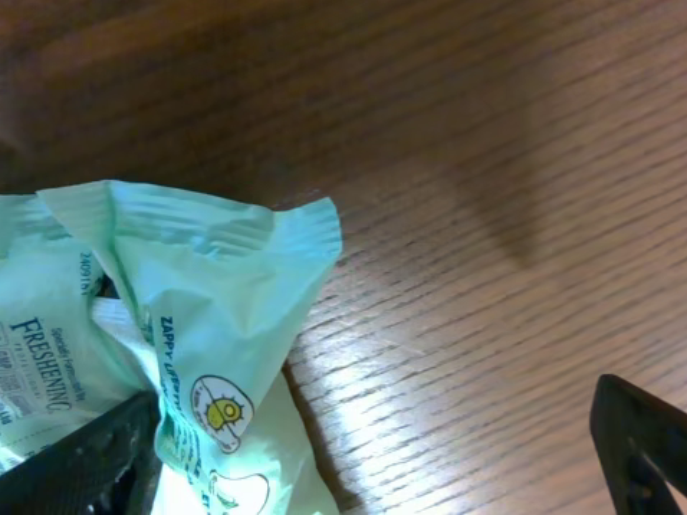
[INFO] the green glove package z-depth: 82 mm
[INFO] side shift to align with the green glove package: 58 mm to the left
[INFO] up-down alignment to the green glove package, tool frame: 21 mm up
